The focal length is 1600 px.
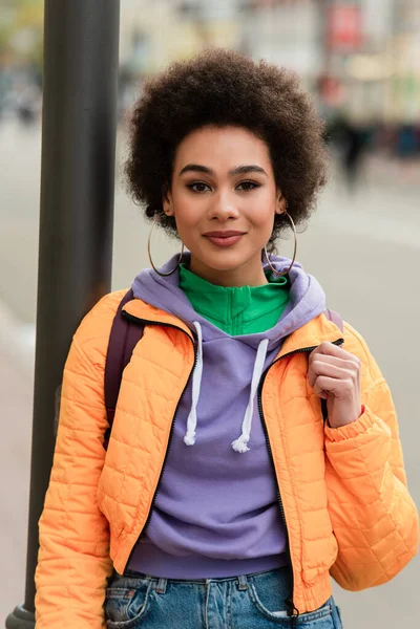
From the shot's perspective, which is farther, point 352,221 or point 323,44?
point 323,44

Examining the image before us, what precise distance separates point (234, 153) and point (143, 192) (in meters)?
0.43

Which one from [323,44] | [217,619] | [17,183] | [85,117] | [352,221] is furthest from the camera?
[323,44]

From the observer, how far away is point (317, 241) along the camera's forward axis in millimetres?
22640

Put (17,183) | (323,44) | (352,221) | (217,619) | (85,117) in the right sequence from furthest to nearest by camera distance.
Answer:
(323,44) → (17,183) → (352,221) → (85,117) → (217,619)

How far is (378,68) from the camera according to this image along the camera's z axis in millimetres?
61874

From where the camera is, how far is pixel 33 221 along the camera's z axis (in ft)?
83.5

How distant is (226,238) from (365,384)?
40 centimetres

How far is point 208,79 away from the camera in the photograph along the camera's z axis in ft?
10.5

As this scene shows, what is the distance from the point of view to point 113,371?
3159mm

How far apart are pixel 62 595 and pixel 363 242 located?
65.5 ft

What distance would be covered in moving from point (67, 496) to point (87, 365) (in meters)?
0.27

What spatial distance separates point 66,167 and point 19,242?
59.2 ft

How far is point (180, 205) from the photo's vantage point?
10.6 feet

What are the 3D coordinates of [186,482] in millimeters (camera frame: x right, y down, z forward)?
(-45, 322, 3058)

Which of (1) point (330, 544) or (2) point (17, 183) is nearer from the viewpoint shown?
(1) point (330, 544)

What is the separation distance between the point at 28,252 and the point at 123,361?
55.8 feet

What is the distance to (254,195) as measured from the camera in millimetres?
3194

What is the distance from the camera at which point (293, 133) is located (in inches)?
130

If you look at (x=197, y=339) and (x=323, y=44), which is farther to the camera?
(x=323, y=44)

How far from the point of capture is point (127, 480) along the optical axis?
3046 millimetres

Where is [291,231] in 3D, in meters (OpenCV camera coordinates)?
(0.19, -0.19, 3.72)

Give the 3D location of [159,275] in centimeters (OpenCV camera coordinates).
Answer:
(-11, -8, 335)
